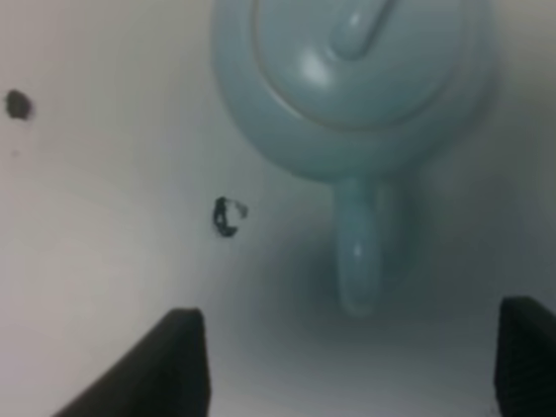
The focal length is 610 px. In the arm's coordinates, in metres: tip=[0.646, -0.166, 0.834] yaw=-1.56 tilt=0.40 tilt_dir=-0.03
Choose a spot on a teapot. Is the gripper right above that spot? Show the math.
Teapot: at (354, 44)
Where the gripper would land: (330, 271)
Error right in the picture ~ 0.003 m
Error up in the picture ~ 0.059 m
Picture right, in the arm's axes = (cos(yaw), sin(yaw)) = (cos(-1.56), sin(-1.56)) = (0.011, -1.000)
Picture up, in the arm's axes = (-sin(yaw), cos(yaw)) = (1.000, 0.011)
Move = error right * picture right + error up * picture up = 0.003 * (0.011, -1.000) + 0.059 * (1.000, 0.011) = (0.059, -0.002) m
New position = tip + move = (0.646, -0.166) + (0.059, -0.002) = (0.705, -0.168) m
Length of the move = sqrt(0.059**2 + (-0.002)**2) = 0.059 m
Lined up (within 0.02 m)? 0.059 >= 0.02, so no
